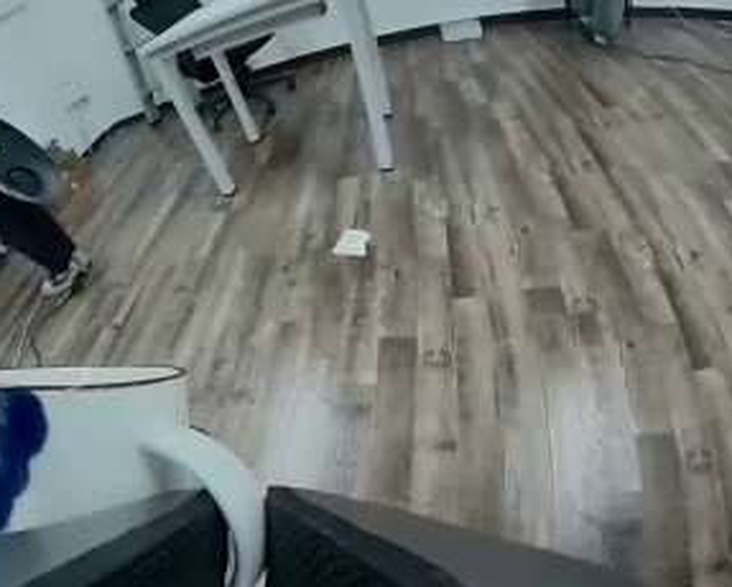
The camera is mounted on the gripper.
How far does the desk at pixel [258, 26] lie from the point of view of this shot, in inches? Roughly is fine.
50 inches
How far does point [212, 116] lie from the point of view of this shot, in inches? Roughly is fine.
99 inches
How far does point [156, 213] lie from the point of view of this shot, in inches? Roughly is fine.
73 inches
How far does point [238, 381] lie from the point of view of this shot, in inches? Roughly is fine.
43 inches
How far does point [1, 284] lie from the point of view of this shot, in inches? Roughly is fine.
69 inches
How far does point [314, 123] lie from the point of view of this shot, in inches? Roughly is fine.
82 inches
